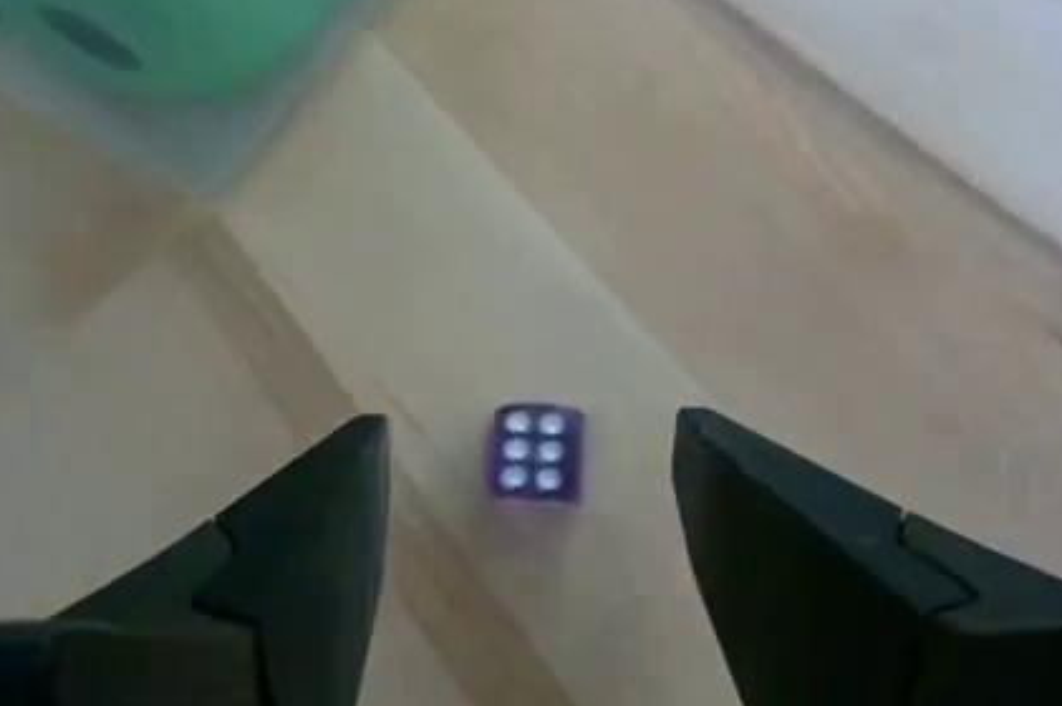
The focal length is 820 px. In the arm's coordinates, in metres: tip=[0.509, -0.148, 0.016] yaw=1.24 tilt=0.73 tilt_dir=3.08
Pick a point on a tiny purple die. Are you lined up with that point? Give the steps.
Tiny purple die: at (533, 447)
Going straight down, the gripper lands at: (562, 471)
Gap right in the picture ≈ -0.004 m
Gap up in the picture ≈ 0.003 m
Picture right, in the arm's axes = (cos(yaw), sin(yaw)) = (cos(1.24), sin(1.24)) = (0.325, 0.946)
Picture up, in the arm's axes = (-sin(yaw), cos(yaw)) = (-0.946, 0.325)
Move = gap right × picture right + gap up × picture up = -0.004 × (0.325, 0.946) + 0.003 × (-0.946, 0.325) = (-0.004, -0.003) m
Goal = tip + move = (0.509, -0.148) + (-0.004, -0.003) = (0.505, -0.151) m
Length of the move = √((-0.004)² + (-0.003)²) = 0.005 m
Lined up (within 0.02 m)? 0.005 < 0.02, so yes
